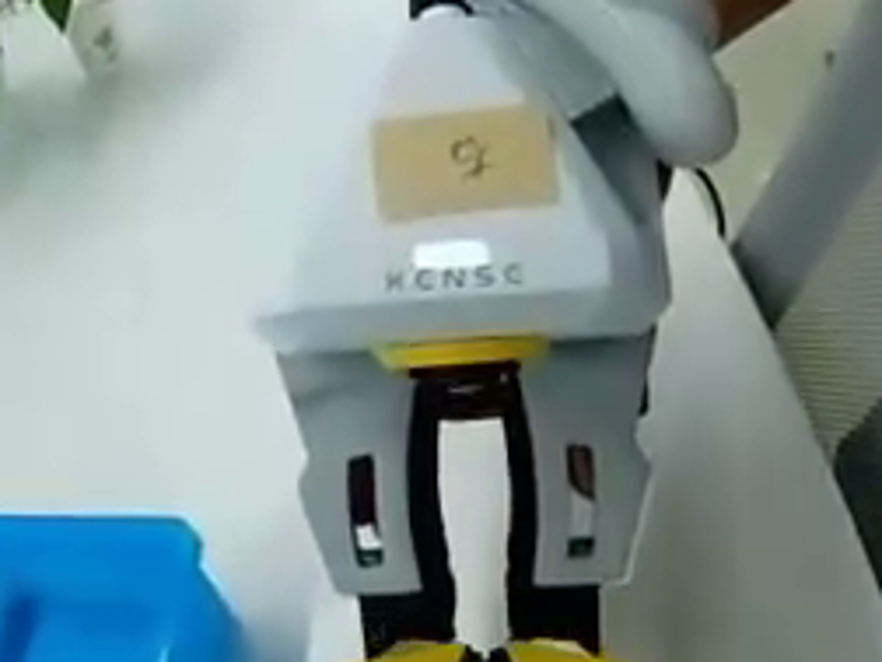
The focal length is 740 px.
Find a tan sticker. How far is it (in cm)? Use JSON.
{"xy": [460, 159], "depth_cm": 10.0}
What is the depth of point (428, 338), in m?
0.103
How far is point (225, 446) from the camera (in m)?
0.309
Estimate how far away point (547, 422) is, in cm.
16.3
